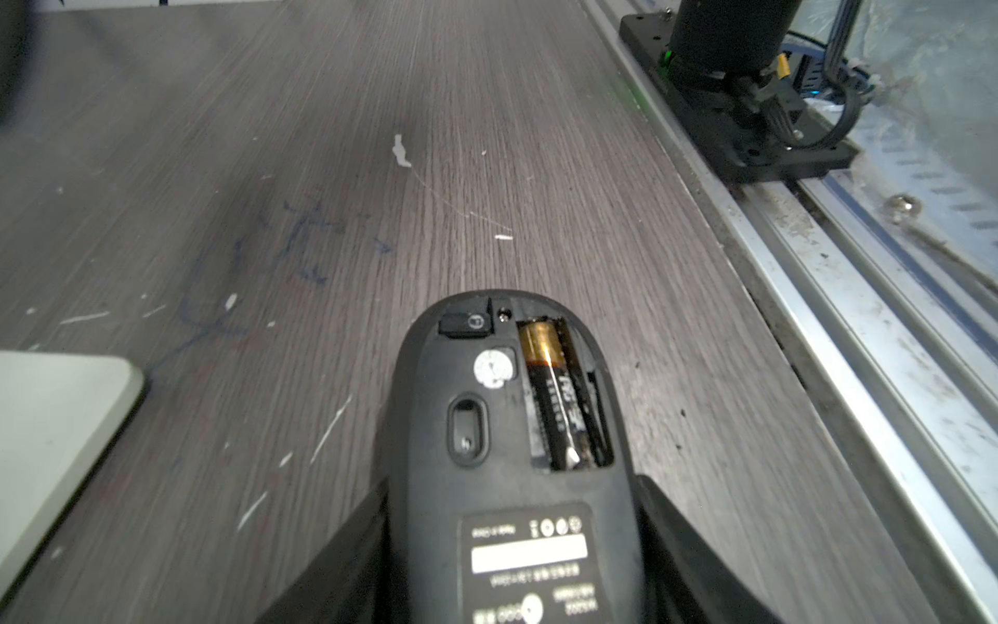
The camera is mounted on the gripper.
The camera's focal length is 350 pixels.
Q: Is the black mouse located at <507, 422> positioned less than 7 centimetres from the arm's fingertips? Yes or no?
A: yes
